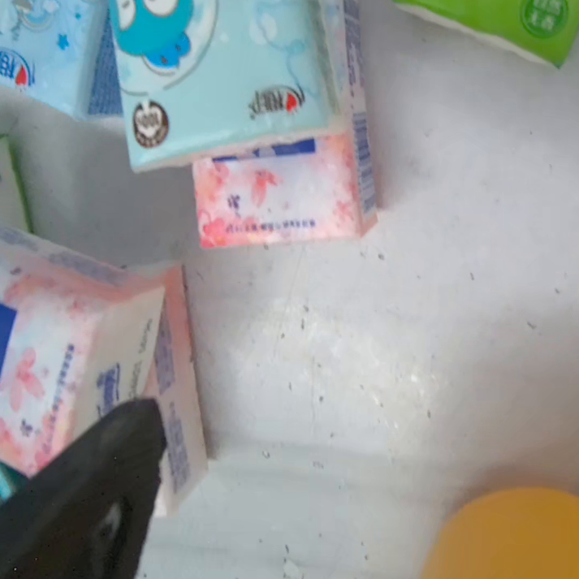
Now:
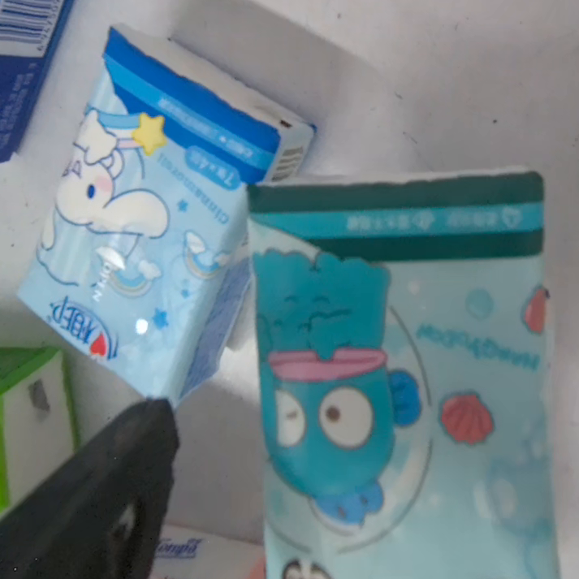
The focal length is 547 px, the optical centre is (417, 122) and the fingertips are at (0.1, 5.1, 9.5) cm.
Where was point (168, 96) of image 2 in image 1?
out of view
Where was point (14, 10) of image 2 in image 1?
out of view
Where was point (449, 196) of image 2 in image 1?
out of view
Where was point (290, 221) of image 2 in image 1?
out of view
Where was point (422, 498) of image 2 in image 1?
[215, 38]
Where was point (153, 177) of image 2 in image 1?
out of view
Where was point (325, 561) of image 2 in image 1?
[157, 97]
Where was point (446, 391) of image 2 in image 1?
out of view
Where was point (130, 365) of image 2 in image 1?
[46, 85]
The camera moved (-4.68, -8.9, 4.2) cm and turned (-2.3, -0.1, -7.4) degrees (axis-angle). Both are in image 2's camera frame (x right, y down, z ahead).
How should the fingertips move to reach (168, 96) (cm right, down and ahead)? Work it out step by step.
Same point in image 1: out of view, so can't triangulate
Depth by eye: about 12.7 cm
Right of the camera = (x - centre x) * depth / focal length = (168 - 417) * 12.7 / 547 = -5.8 cm
Down from the camera = (y - centre y) * depth / focal length = (96 - 122) * 12.7 / 547 = -0.6 cm
From the fingertips = (right, down, depth) - fingertips = (-5.8, -0.6, 12.7) - (0.1, 5.1, 9.5) = (-5.9, -5.7, 3.2) cm
Would closing now pinch that exact spot? no
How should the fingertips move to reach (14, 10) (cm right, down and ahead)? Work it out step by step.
Same point in image 1: out of view, so can't triangulate
Depth by eye: about 14.4 cm
Right of the camera = (x - centre x) * depth / focal length = (14 - 417) * 14.4 / 547 = -10.6 cm
Down from the camera = (y - centre y) * depth / focal length = (10 - 122) * 14.4 / 547 = -2.9 cm
From the fingertips = (right, down, depth) - fingertips = (-10.6, -2.9, 14.4) - (0.1, 5.1, 9.5) = (-10.7, -8.0, 4.9) cm
Would closing now pinch that exact spot? no
